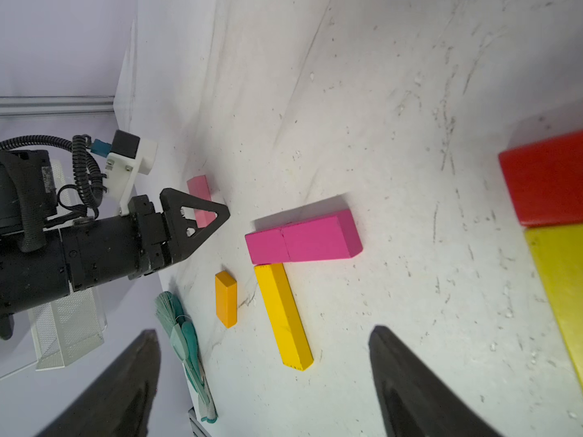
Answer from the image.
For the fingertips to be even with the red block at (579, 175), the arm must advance 0.027 metres.
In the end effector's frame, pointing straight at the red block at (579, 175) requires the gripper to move up.
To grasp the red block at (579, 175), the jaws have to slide right.
